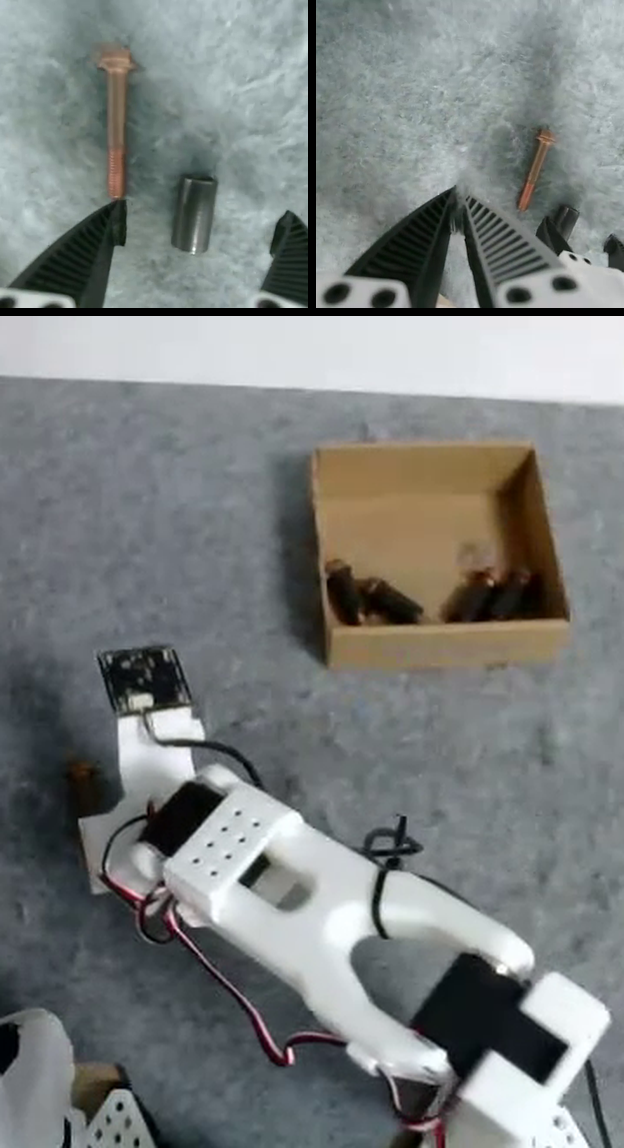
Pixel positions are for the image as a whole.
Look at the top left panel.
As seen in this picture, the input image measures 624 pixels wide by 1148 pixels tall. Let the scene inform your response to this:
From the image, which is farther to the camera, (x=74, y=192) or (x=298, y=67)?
(x=74, y=192)

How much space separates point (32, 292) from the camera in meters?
0.07

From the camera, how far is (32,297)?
7.0 cm

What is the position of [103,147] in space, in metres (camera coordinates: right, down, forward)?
(-0.026, -0.003, 0.146)

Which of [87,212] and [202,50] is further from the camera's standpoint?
[87,212]

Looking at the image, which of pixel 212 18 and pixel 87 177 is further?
pixel 87 177

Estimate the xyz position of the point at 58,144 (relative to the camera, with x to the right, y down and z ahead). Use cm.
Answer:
(-5.0, -0.5, 15.1)

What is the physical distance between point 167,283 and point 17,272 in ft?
0.28

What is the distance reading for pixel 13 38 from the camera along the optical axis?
5.89 inches

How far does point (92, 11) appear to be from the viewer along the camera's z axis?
0.14 meters

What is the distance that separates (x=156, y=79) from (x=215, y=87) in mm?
28

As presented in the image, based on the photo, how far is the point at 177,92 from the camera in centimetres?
13.6

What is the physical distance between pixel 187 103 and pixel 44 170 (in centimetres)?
8.4

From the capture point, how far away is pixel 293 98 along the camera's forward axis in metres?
0.13

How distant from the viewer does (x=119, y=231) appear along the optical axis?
0.366 ft

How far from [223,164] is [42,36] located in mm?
110

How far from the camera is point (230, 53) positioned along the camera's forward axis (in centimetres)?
13.0
